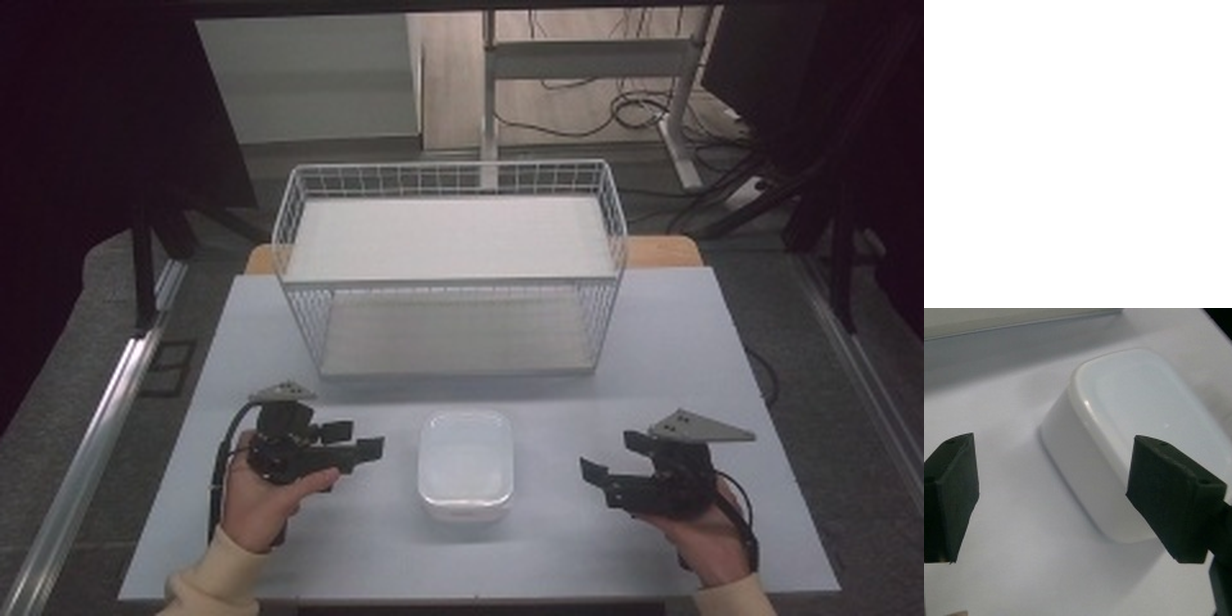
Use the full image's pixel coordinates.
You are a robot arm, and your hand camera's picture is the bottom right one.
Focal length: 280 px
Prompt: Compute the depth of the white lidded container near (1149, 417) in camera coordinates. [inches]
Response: I'd say 7.5 in.

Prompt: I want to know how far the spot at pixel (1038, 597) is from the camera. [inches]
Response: Estimated at 6.5 in.

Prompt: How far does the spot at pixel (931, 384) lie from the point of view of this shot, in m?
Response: 0.184 m, roughly.

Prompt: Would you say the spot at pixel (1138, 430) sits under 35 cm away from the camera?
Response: yes

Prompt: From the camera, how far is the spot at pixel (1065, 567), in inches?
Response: Depth: 7.2 in.

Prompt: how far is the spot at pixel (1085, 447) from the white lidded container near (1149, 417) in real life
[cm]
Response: That's roughly 4.8 cm.

